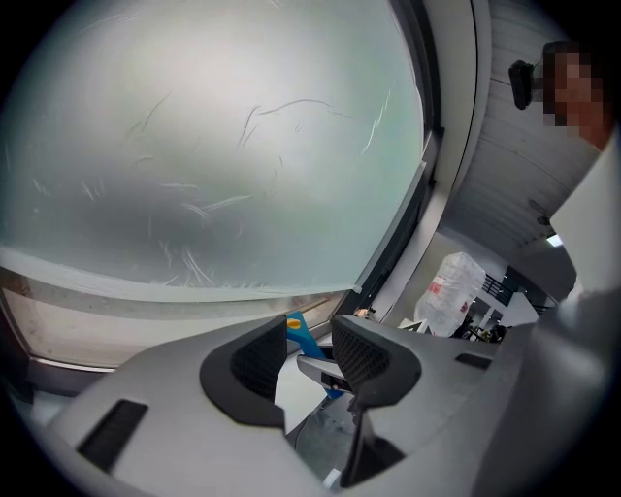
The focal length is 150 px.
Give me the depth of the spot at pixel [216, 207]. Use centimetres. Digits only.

22.8

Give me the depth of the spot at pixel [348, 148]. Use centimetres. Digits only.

36.9

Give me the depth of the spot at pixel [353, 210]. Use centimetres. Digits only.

55.1

